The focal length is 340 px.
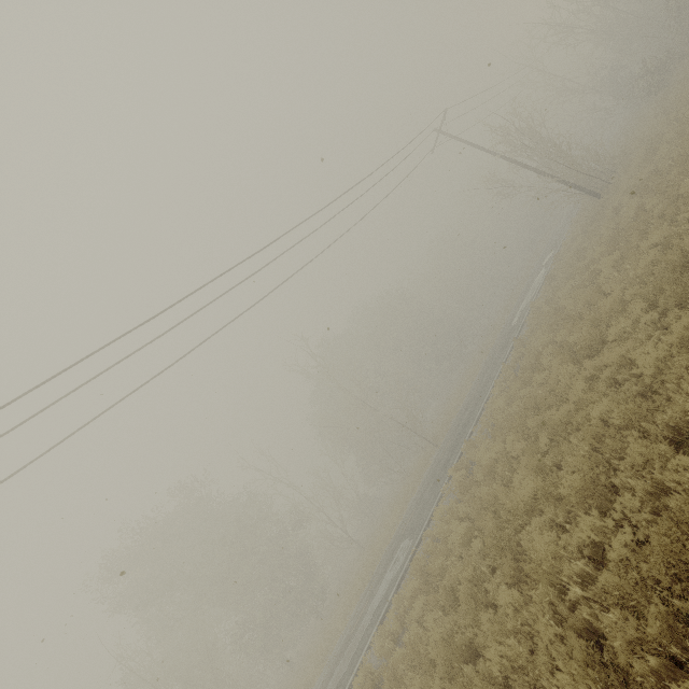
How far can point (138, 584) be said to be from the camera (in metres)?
25.8

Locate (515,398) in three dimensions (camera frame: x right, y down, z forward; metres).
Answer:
(6.86, 2.19, 13.86)

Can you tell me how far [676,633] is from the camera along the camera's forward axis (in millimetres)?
3736

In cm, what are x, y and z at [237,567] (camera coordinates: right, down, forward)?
(-808, 1686, 2600)

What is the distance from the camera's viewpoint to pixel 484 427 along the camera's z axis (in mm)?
15625

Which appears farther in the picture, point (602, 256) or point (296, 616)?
point (296, 616)

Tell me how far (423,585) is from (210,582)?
79.2 feet

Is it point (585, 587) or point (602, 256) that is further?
point (602, 256)

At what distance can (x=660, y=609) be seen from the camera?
3908mm

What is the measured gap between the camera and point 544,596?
5227 millimetres

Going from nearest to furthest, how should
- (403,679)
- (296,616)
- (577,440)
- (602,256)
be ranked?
(577,440) → (403,679) → (602,256) → (296,616)

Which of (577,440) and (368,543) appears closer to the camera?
(577,440)

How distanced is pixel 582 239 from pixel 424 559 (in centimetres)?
1882

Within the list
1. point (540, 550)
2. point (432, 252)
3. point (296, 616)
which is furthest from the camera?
point (432, 252)

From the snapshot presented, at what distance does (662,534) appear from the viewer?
4000 mm

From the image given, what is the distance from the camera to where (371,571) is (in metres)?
22.0

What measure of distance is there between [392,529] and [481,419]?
496 inches

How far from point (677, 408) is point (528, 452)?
13.5 feet
